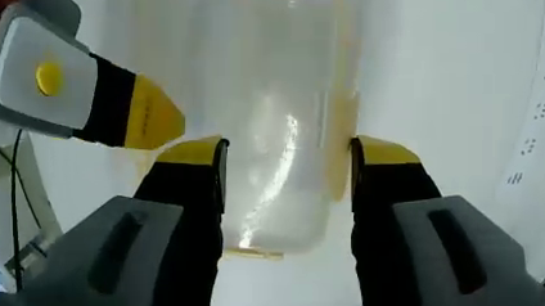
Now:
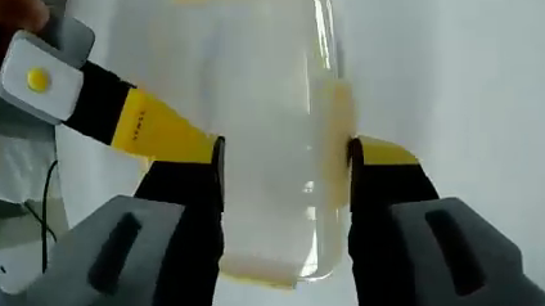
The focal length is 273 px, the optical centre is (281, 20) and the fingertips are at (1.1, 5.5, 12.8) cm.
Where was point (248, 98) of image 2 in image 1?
[252, 94]
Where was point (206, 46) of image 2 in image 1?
[204, 32]
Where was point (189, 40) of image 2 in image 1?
[184, 23]
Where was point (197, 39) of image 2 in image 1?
[193, 22]
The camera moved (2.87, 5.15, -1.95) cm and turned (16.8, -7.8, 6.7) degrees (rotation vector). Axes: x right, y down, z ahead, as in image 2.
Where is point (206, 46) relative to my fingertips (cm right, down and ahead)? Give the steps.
In image 1: (204, 32)
Lens distortion: small
Without the rotation = (204, 32) rotated by (-16.8, 7.8, -6.7) degrees = (246, 121)
Parallax in y = 121 - 46 = 75 px
Pixels from centre = 121 - 20 = 101 px
Depth = (focal length * move down - pixels from centre * move ahead) / parallax = (273 * 5.15 - 101 * (-1.95)) / 75 = (1405.95 - (-196.95)) / 75 = 1602.9 / 75 = 21.4 cm
Right of the camera: about -6.1 cm
Down from the camera: about 2.1 cm
From the fingertips = (right, down, depth) - fingertips = (-6.1, 2.1, 21.4) - (1.1, 5.5, 12.8) = (-7.2, -3.4, 8.6) cm
If I closed now, would that point be between the fingertips? no
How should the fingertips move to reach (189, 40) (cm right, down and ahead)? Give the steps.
In image 1: (184, 23)
Lens distortion: small
Without the rotation = (184, 23) rotated by (-16.8, 7.8, -6.7) degrees = (226, 113)
Parallax in y = 113 - 40 = 73 px
Pixels from centre = 113 - 20 = 93 px
Depth = (focal length * move down - pixels from centre * move ahead) / parallax = (273 * 5.15 - 93 * (-1.95)) / 73 = (1405.95 - (-181.35)) / 73 = 1587.3 / 73 = 21.7 cm
Right of the camera: about -7.7 cm
Down from the camera: about 1.6 cm
From the fingertips = (right, down, depth) - fingertips = (-7.7, 1.6, 21.7) - (1.1, 5.5, 12.8) = (-8.8, -3.9, 8.9) cm
If I closed now, would that point be between the fingertips? no
